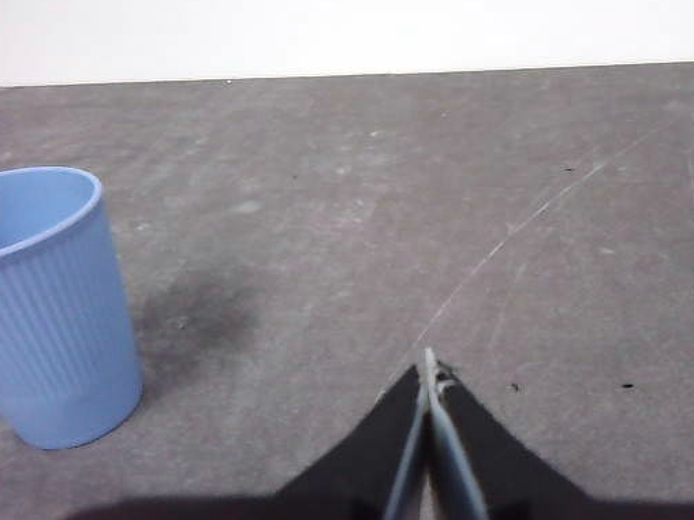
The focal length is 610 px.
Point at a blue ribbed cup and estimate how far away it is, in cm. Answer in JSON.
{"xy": [60, 376], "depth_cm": 24.6}
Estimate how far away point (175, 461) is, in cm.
26.7
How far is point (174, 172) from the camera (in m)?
0.517
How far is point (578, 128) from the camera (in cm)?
55.2
